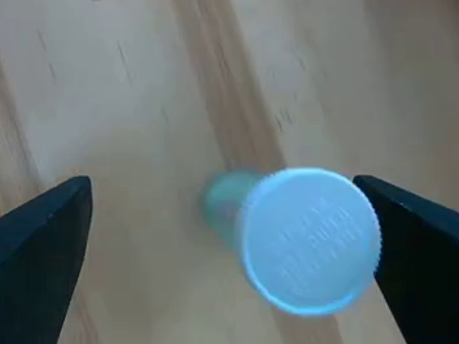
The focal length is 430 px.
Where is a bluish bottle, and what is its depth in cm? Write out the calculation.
Position in the image: (311, 240)
Edges: (244, 269), (358, 188)
Size in the image = √((358 − 244)² + (269 − 188)²) = 140 px
True size ≈ 2.7 cm
Distance from the camera = focal length × true size ÷ size in the image = 430 × 2.7 ÷ 140 = 8.3 cm
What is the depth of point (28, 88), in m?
0.133
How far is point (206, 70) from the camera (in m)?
0.140
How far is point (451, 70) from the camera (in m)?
0.148
